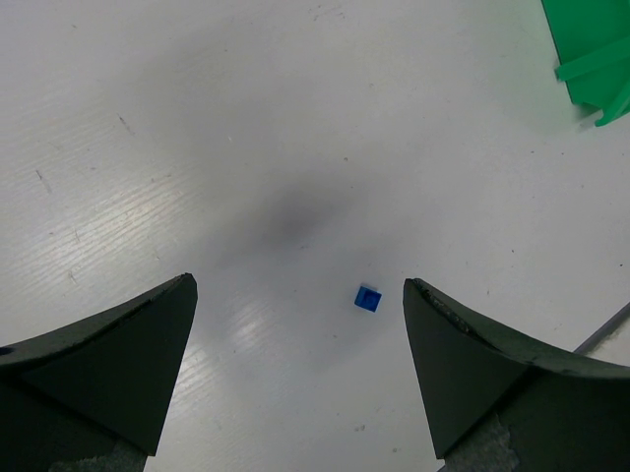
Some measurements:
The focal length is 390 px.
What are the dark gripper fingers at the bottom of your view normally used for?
They are normally used for grasping and picking up objects.
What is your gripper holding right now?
Nothing
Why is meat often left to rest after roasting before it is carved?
Resting helps the meat keep its juices when it is cut.
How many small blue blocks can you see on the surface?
One blue block
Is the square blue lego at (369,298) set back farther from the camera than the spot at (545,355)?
Yes.
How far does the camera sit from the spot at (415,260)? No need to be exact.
About 33 cm.
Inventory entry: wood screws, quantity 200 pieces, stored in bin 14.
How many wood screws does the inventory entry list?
The entry lists 200 pieces.
